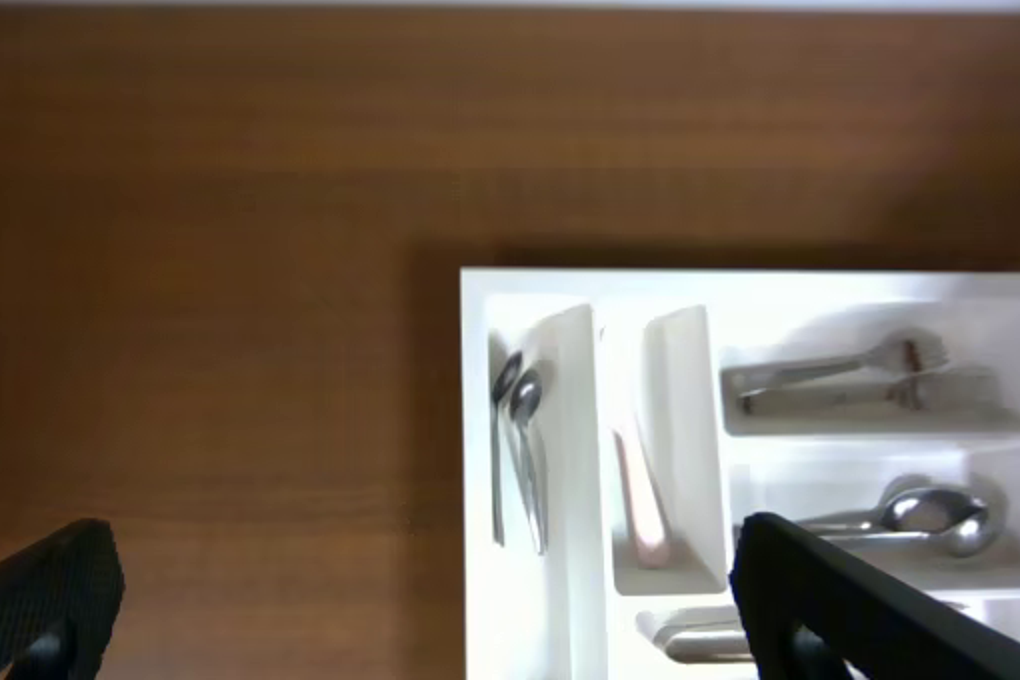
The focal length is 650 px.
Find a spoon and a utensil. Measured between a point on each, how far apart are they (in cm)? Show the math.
Spoon: at (935, 517), depth ≈ 46.4 cm
Utensil: at (907, 353), depth ≈ 49.1 cm
Difference in the image plane ≈ 11.7 cm
Depth difference = 49.1 − 46.4 = 2.7 cm
Straight-line distance = √(difference in the image plane² + depth difference²) = √(11.7² + 2.7²) = 12.0 cm
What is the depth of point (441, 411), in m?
0.479
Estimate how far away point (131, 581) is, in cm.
44.9
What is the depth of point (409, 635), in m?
0.451
